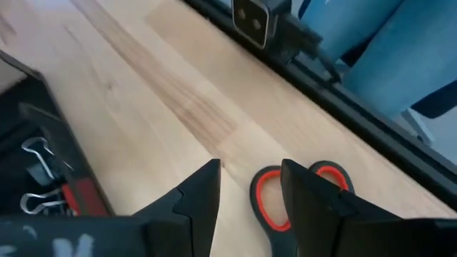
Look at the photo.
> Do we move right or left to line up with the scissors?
Right
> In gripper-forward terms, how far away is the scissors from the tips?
2.8 cm
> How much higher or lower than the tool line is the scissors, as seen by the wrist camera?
Down by 6.4 cm
